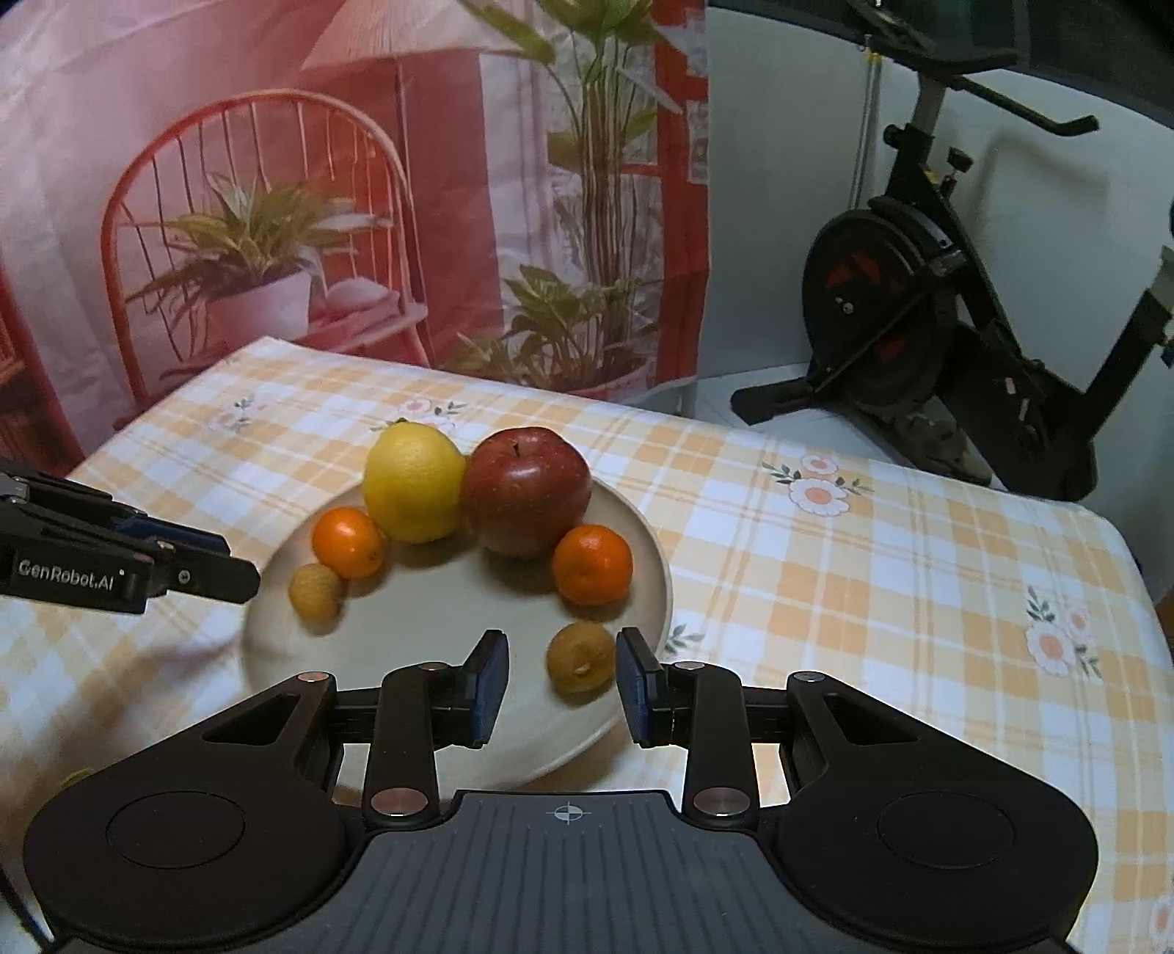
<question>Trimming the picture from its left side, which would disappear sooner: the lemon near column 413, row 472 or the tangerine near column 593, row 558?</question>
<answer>The lemon</answer>
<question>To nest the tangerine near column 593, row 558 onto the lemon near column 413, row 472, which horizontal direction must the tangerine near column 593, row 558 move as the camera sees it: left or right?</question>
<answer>Left</answer>
